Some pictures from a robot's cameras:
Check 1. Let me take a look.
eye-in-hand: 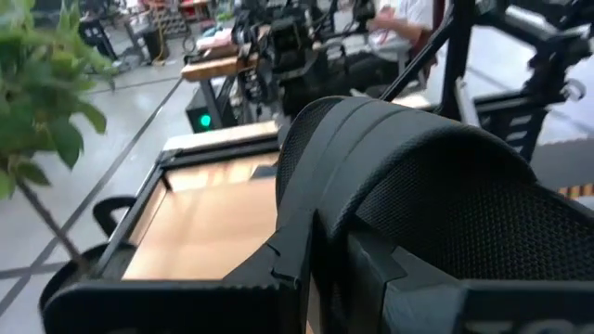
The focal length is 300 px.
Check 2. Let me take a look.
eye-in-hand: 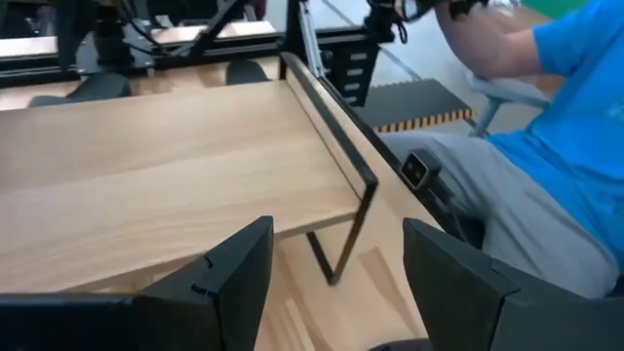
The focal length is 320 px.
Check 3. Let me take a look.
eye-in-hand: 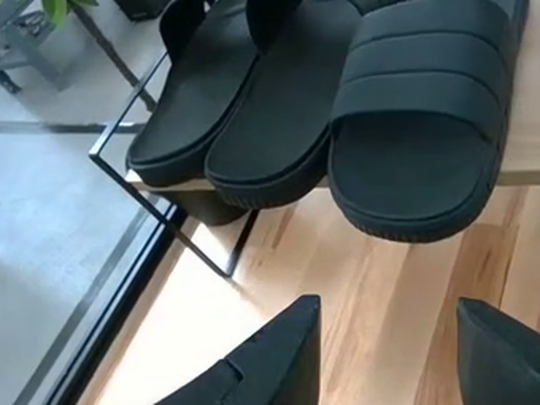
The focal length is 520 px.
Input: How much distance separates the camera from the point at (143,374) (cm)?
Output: 49.2
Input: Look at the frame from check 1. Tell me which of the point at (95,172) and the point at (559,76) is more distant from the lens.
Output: point at (95,172)
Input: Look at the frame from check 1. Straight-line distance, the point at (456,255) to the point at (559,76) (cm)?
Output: 84.8
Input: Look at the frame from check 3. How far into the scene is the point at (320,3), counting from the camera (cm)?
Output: 40.2
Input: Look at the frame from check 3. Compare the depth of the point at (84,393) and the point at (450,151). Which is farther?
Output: point at (84,393)
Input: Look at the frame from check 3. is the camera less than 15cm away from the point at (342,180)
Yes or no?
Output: No.
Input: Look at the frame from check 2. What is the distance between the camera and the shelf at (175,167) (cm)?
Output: 25.6
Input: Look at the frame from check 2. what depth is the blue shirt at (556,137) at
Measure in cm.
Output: 55.2
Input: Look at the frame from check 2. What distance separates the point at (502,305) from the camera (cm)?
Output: 6.0
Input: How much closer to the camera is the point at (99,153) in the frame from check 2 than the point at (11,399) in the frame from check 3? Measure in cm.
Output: 157.2
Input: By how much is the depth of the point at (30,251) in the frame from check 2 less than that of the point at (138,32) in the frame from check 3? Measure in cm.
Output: 333.8
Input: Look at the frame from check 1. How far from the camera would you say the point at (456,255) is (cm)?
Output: 13.2
